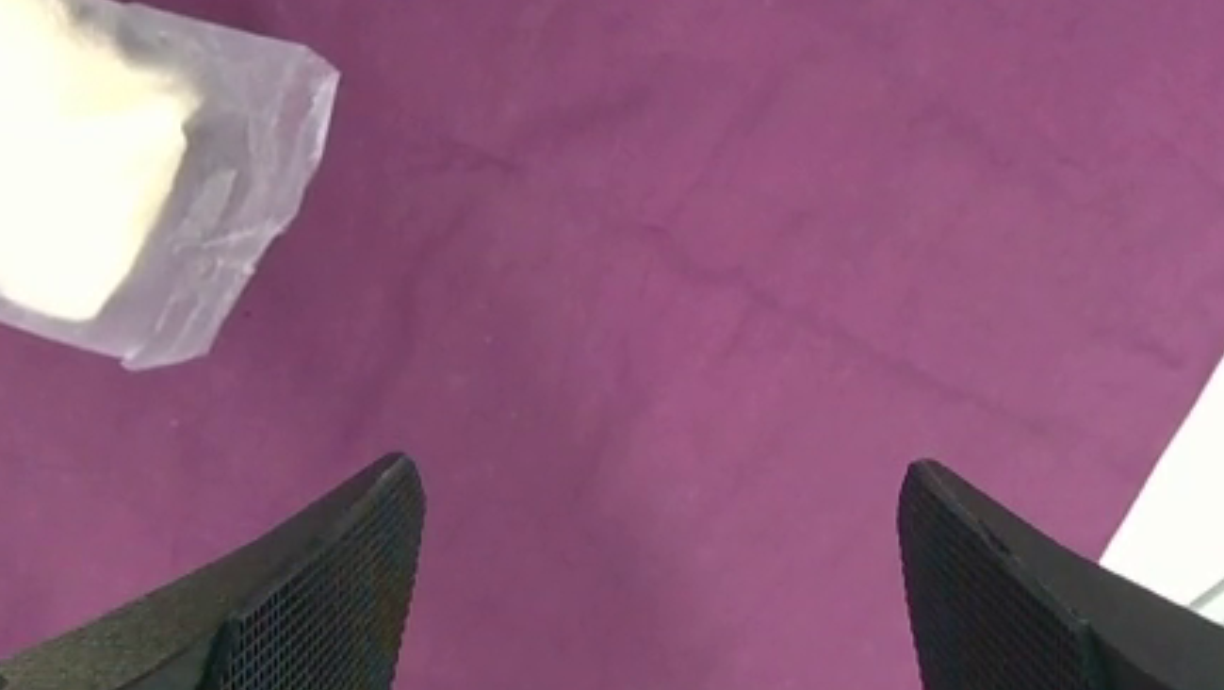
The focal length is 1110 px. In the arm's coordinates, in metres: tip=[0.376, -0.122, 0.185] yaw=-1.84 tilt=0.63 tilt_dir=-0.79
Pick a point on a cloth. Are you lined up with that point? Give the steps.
Cloth: at (770, 165)
Where the gripper would land, going straight down: (449, 215)
Offset right in the image ≈ 0.097 m
Offset up in the image ≈ 0.008 m
Image right, in the arm's axes = (cos(yaw), sin(yaw)) = (cos(-1.84), sin(-1.84)) = (-0.266, -0.964)
Image up, in the arm's axes = (-sin(yaw), cos(yaw)) = (0.964, -0.266)
Move = offset right × image right + offset up × image up = 0.097 × (-0.266, -0.964) + 0.008 × (0.964, -0.266) = (-0.018, -0.096) m
Target = tip + move = (0.376, -0.122) + (-0.018, -0.096) = (0.358, -0.218) m
Distance to move = √((-0.018)² + (-0.096)²) = 0.098 m
Lined up (within 0.02 m)? 0.098 ≥ 0.02, so no
